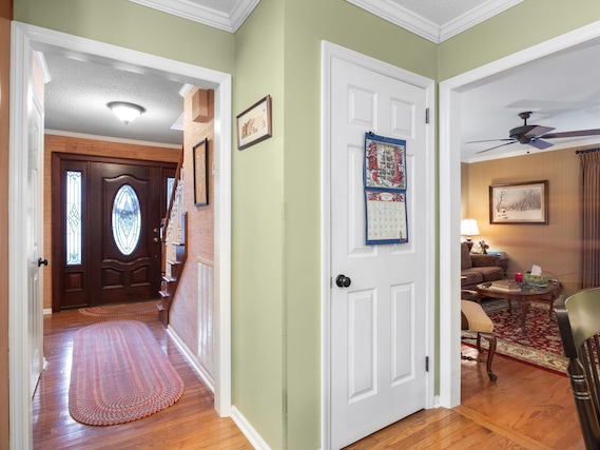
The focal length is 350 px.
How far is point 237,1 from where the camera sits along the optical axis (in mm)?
1947

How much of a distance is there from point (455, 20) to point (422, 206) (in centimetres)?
116

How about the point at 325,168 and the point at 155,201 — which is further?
the point at 155,201

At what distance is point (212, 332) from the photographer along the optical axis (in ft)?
8.39

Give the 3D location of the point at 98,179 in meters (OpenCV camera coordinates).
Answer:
(-2.95, -0.66, 5.11)

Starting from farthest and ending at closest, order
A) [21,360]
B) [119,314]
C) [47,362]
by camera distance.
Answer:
[119,314] > [47,362] > [21,360]

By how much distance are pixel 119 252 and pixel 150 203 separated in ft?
2.83

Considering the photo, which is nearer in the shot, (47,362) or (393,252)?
(393,252)

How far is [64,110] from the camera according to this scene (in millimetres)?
3913

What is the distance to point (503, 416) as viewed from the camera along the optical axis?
2.20 meters

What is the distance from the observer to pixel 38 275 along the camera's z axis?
2.64m

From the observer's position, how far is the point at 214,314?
224cm

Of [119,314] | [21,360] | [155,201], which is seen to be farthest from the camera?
[155,201]

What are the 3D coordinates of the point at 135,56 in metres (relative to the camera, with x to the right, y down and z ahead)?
(-0.87, -0.89, 1.84)

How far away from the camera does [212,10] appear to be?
202cm

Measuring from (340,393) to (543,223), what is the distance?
217 inches

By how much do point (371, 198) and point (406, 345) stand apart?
0.93 metres

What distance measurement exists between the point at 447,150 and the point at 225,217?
146 cm

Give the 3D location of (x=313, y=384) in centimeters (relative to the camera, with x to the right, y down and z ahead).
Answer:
(7, 81, 177)

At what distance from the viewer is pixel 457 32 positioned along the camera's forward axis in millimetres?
2198

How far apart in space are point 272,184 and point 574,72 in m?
3.01

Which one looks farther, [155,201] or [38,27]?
[155,201]

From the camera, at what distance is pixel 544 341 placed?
353 centimetres
